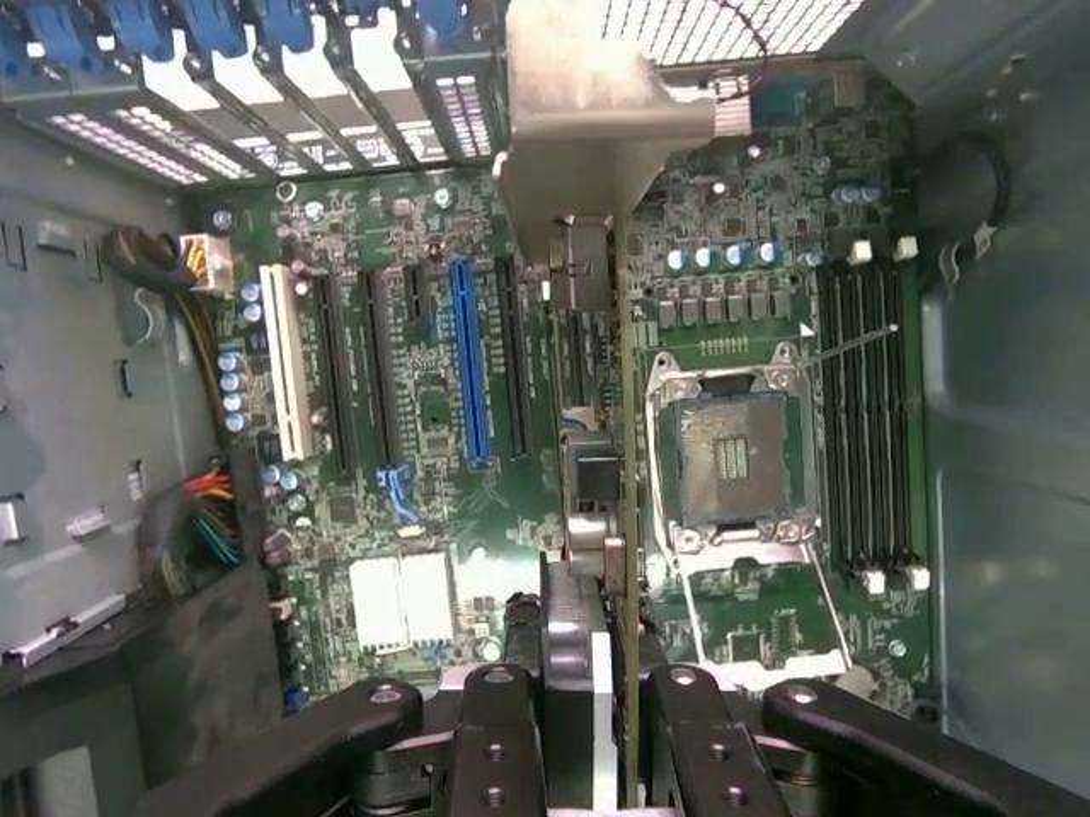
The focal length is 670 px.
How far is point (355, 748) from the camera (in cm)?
9.1
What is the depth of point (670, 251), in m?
0.297
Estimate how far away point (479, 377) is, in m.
0.305
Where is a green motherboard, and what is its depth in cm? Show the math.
Pixel: (426, 404)
Edge pixels: (235, 417), (918, 390)
Size in the image = √((918 − 235)² + (417 − 390)²) = 684 px
Physical size ≈ 31.2 cm
Depth = focal length × physical size ÷ size in the image = 670 × 31.2 ÷ 684 = 30.6 cm
